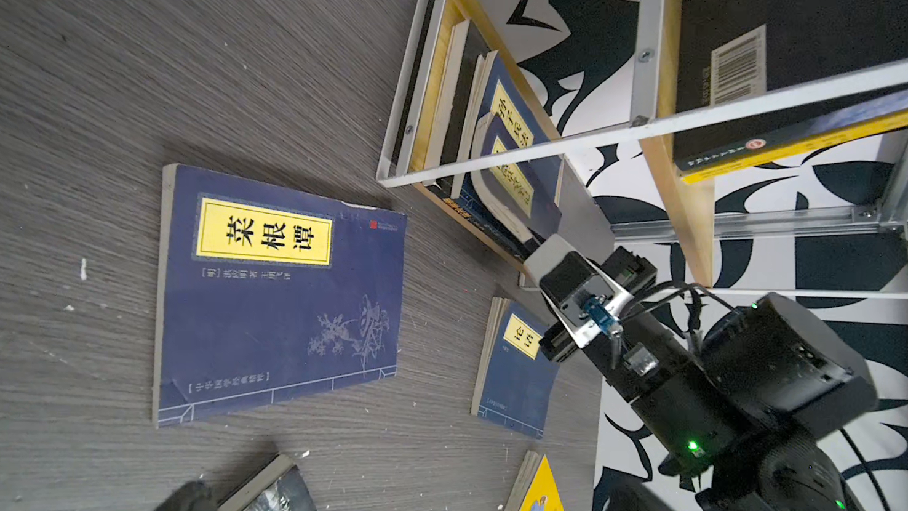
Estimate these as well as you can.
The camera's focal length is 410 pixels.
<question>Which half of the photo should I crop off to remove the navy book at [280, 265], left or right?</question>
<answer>left</answer>
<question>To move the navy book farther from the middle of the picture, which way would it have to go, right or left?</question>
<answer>left</answer>
